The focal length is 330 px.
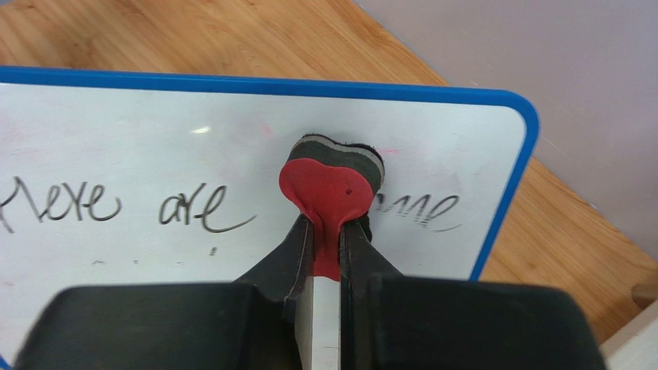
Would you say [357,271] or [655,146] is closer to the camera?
[357,271]

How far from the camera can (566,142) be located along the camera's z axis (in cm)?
31.3

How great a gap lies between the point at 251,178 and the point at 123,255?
8.6 centimetres

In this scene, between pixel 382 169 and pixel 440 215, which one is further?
pixel 440 215

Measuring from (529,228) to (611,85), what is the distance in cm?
14.0

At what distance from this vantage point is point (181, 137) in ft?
0.463

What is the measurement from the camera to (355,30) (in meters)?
0.377

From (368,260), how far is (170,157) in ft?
0.337

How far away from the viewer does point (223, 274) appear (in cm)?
18.2

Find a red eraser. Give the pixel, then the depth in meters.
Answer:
[330, 189], 0.123 meters

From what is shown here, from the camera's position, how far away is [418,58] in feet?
1.227

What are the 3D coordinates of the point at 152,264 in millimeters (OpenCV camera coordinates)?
(-93, 44, 177)

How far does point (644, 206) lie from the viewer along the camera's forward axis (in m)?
0.298

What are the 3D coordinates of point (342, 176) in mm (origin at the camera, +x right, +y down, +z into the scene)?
(6, -3, 120)

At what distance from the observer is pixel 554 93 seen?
292mm

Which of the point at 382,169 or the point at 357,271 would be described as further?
the point at 382,169

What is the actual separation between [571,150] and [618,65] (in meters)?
0.092

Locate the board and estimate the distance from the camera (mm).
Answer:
(139, 146), 144 mm

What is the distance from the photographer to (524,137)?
0.468ft
